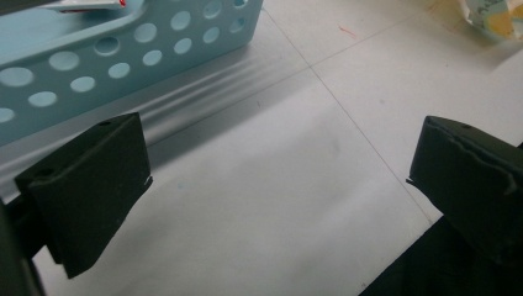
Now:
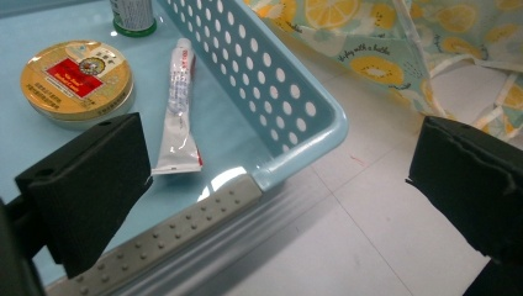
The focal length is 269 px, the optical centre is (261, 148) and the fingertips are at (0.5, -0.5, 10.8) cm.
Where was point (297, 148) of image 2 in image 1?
out of view
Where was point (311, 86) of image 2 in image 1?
out of view
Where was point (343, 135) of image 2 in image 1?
out of view
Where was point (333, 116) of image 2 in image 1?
out of view
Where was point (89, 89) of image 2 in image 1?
out of view
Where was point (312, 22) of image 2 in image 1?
out of view
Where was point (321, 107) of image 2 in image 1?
out of view
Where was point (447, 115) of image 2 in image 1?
out of view
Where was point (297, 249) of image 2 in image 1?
[257, 127]
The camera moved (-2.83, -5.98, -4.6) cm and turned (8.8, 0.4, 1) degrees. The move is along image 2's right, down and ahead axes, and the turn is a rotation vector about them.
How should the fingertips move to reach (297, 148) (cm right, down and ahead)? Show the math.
Same point in image 1: out of view, so can't triangulate
Depth by eye ≈ 12.7 cm
Right of the camera = (x - centre x) · depth / focal length = (297 - 261) · 12.7 / 269 = 1.7 cm
Down from the camera = (y - centre y) · depth / focal length = (148 - 148) · 12.7 / 269 = 0.0 cm
From the fingertips = (right, down, depth) - fingertips = (1.7, 0.0, 12.7) - (0.5, -0.5, 10.8) = (1.2, 0.5, 1.9) cm
Would closing now pinch that exact spot? no
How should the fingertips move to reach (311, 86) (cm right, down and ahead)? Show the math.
Same point in image 1: out of view, so can't triangulate
Depth by eye ≈ 14.9 cm
Right of the camera = (x - centre x) · depth / focal length = (311 - 261) · 14.9 / 269 = 2.8 cm
Down from the camera = (y - centre y) · depth / focal length = (86 - 148) · 14.9 / 269 = -3.4 cm
From the fingertips = (right, down, depth) - fingertips = (2.8, -3.4, 14.9) - (0.5, -0.5, 10.8) = (2.3, -2.9, 4.1) cm
Would closing now pinch that exact spot? no
